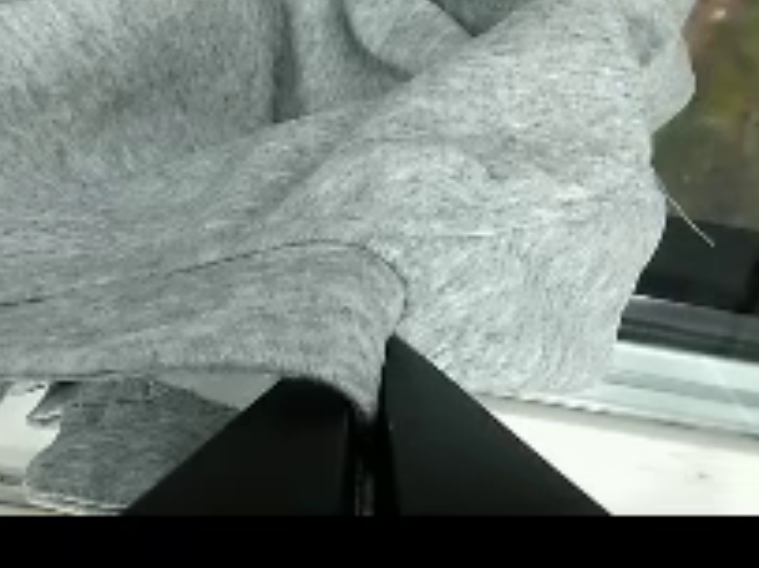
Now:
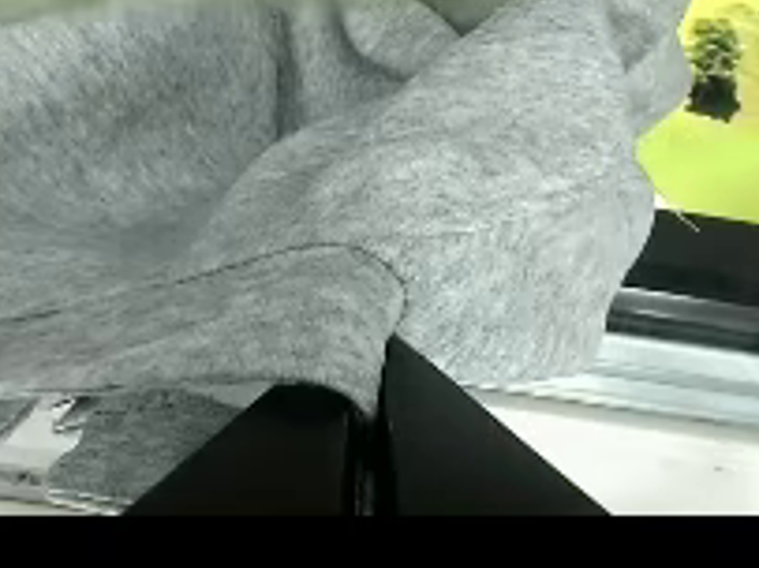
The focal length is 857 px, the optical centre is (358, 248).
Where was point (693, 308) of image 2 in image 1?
[660, 313]
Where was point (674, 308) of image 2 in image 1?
[643, 313]
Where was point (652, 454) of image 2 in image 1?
[620, 458]
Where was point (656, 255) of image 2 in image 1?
hidden
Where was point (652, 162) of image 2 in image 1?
hidden
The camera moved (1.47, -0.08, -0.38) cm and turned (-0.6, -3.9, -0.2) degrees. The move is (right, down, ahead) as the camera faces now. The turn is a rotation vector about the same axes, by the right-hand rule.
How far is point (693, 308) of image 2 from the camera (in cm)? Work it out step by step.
Match in image 1: (660, 313)
Lens distortion: small
Corrected for the turn = (660, 313) rotated by (0.6, 3.9, 0.2) degrees = (727, 307)
Parallax in x = 727 - 693 = 34 px
Pixels from centre = 727 - 358 = 369 px
Depth = (focal length * move right - pixels from centre * move ahead) / parallax = (857 * 1.47 - 369 * (-0.38)) / 34 = (1259.79 - (-140.22)) / 34 = 1400.01 / 34 = 41.2 cm
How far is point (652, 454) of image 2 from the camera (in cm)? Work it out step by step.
Match in image 1: (620, 458)
Lens distortion: small
Corrected for the turn = (620, 458) rotated by (0.6, 3.9, 0.2) degrees = (684, 454)
Parallax in x = 684 - 652 = 32 px
Pixels from centre = 684 - 358 = 326 px
Depth = (focal length * move right - pixels from centre * move ahead) / parallax = (857 * 1.47 - 326 * (-0.38)) / 32 = (1259.79 - (-123.88)) / 32 = 1383.67 / 32 = 43.2 cm
